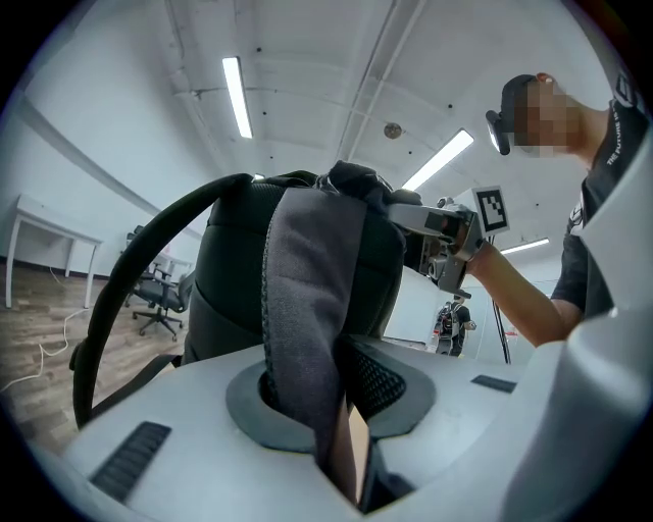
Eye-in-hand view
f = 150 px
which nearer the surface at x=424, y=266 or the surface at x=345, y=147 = surface at x=424, y=266
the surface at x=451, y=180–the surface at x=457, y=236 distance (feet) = 12
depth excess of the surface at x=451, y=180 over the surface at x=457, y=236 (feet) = 7
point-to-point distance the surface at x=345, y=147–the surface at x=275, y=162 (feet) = 5
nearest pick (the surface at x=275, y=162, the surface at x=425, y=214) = surface at x=425, y=214
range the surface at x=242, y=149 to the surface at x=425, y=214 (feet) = 13
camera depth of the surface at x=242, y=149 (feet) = 9
